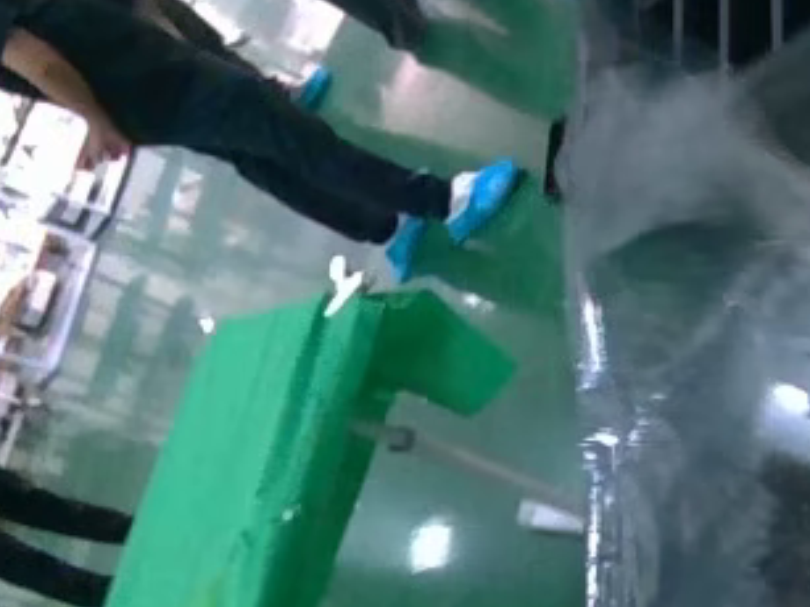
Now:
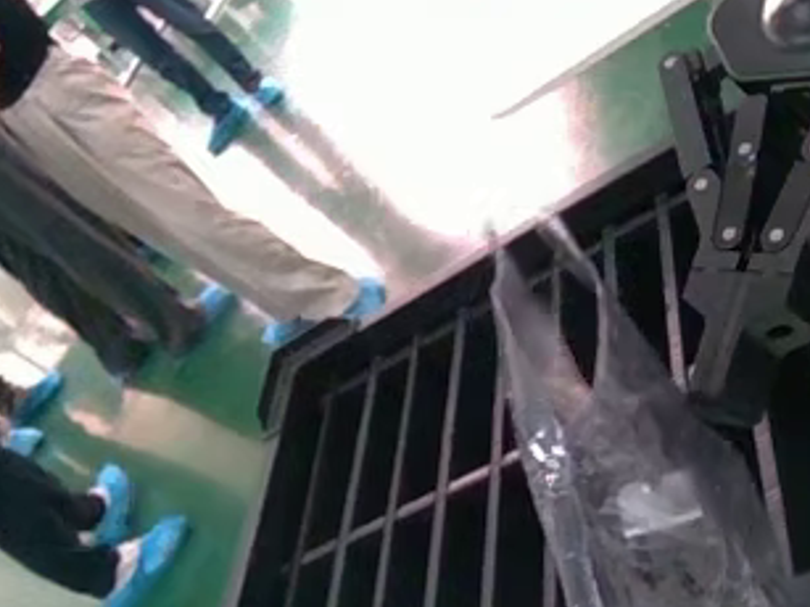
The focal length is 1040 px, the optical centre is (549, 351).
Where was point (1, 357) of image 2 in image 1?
[269, 67]
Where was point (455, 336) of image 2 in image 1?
out of view
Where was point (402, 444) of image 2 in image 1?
out of view
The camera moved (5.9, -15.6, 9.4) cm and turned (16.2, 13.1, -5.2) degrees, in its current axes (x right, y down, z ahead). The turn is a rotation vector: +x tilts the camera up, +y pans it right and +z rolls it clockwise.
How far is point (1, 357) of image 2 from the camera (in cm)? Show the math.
In image 1: (269, 67)
Lens distortion: small
Corrected for the turn = (269, 67) rotated by (-16.2, -13.1, 5.2) degrees = (25, 321)
Disparity in y = 321 - 357 = -36 px
Pixels from centre = 321 - 351 = -30 px
Depth = (focal length * move down - pixels from centre * move ahead) / disparity = (1040 * (-15.6) - (-30) * 9.4) / (-36) = (-16224 - (-282)) / (-36) = -15942 / (-36) = 442.8 cm
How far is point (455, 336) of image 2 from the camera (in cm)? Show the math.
In image 1: out of view, so can't triangulate
Depth by eye: about 67.3 cm
